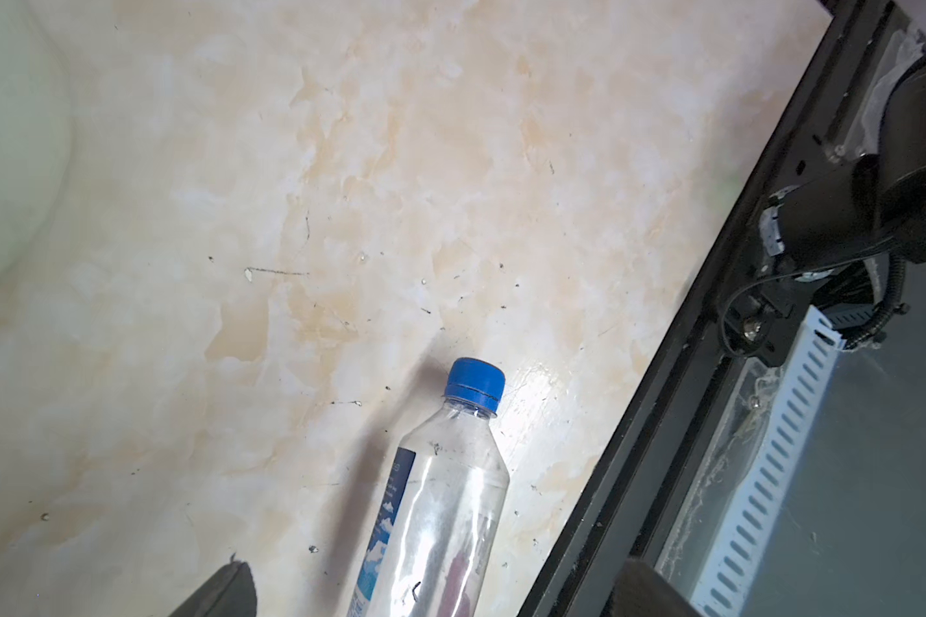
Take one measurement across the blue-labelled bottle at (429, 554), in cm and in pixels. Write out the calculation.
Actual size: about 5.4 cm
Edge pixels: (370, 538), (485, 570)
Size in the image = sqrt((485 - 370)^2 + (570 - 538)^2) = 119 px
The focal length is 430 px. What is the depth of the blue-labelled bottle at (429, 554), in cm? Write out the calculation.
Depth = focal length * actual size / size in the image = 430 * 5.4 / 119 = 19.5 cm
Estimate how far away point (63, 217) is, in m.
0.225
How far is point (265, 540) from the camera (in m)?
0.226
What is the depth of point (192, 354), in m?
0.231
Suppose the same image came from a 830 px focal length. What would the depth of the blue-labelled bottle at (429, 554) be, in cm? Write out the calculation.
Depth = focal length * actual size / size in the image = 830 * 5.4 / 119 = 37.7 cm
